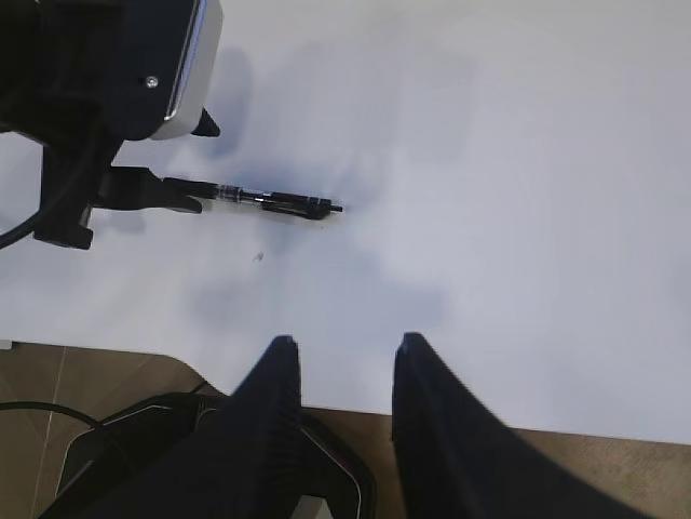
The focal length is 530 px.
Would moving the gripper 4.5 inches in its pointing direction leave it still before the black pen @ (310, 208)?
Yes

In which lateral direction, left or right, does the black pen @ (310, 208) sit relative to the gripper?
Left!

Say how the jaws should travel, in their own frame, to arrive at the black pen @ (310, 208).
0.7 inches to the left / 2.4 inches down / 9.8 inches forward

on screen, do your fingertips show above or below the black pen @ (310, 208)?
Below

